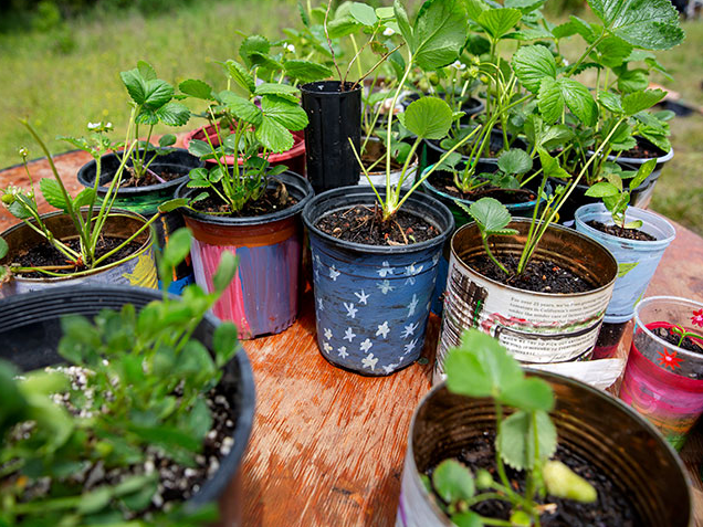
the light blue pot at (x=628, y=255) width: 11.3 centimetres.
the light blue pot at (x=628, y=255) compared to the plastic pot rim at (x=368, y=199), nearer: The light blue pot.
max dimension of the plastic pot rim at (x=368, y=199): 17.7 centimetres.
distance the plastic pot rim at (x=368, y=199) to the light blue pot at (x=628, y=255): 27.8 centimetres.
